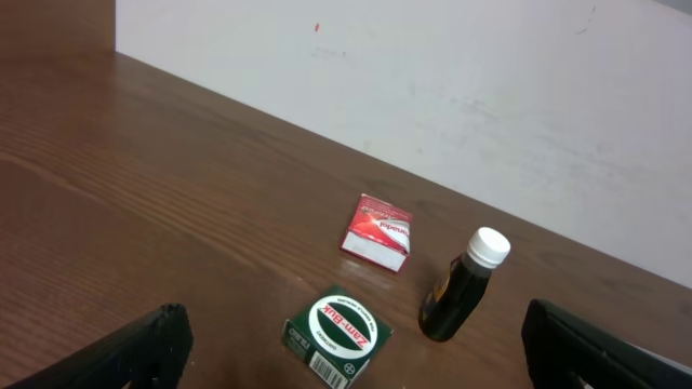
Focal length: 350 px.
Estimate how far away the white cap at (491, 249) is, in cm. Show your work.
Real size ≈ 2.9 cm
Opposite edges: (473, 237), (504, 258)
Apparent size = √((504 − 473)² + (258 − 237)²) = 37 px
Distance = focal length × real size / apparent size = 350 × 2.9 / 37 = 27.4 cm
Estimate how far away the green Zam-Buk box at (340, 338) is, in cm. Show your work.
Real size ≈ 5.9 cm
Opposite edges: (307, 308), (367, 363)
Apparent size = √((367 − 307)² + (363 − 308)²) = 81 px
Distance = focal length × real size / apparent size = 350 × 5.9 / 81 = 25.5 cm
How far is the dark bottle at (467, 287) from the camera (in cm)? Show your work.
Real size ≈ 3.2 cm
Opposite edges: (448, 273), (480, 297)
Apparent size = √((480 − 448)² + (297 − 273)²) = 40 px
Distance = focal length × real size / apparent size = 350 × 3.2 / 40 = 28.0 cm
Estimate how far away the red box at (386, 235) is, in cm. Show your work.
Real size ≈ 6.5 cm
Opposite edges: (352, 221), (409, 244)
Apparent size = √((409 − 352)² + (244 − 221)²) = 61 px
Distance = focal length × real size / apparent size = 350 × 6.5 / 61 = 37.3 cm
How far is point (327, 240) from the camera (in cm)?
39.1
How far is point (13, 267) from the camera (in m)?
0.248
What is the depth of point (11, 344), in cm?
21.0
